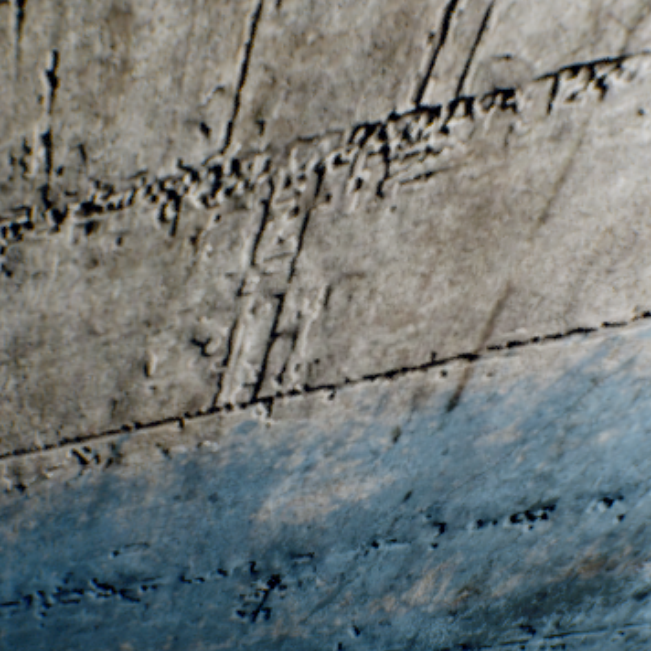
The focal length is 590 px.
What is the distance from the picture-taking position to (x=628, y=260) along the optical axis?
2.03 ft

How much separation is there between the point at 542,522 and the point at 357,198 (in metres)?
0.52

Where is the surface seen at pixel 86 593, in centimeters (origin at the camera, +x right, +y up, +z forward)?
(-37, -43, 96)

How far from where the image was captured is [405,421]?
75 centimetres

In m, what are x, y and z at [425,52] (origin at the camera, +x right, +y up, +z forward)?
(0.10, 0.26, 0.57)

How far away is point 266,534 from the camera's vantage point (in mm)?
864

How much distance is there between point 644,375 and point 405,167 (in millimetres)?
387

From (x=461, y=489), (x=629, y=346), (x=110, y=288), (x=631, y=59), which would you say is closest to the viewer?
(x=631, y=59)

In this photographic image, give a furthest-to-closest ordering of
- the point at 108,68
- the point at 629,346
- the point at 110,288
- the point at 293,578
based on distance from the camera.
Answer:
the point at 293,578 → the point at 110,288 → the point at 629,346 → the point at 108,68

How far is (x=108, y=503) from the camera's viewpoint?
0.87m

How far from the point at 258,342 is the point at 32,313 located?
0.88 ft

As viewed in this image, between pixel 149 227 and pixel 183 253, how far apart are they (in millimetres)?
44

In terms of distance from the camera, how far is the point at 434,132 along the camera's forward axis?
597 millimetres

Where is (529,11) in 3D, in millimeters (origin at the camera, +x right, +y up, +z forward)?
(193, 291, 539)

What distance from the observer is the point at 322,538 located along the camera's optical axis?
0.85 m

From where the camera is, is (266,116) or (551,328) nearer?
(266,116)

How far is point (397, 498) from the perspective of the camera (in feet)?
2.64

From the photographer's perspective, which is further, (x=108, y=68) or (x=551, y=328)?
(x=551, y=328)

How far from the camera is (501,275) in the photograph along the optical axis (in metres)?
0.65

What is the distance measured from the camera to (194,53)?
1.97 feet

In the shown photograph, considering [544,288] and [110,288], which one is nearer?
[544,288]

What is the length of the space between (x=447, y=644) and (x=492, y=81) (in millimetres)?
845

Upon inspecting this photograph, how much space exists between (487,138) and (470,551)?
1.90ft
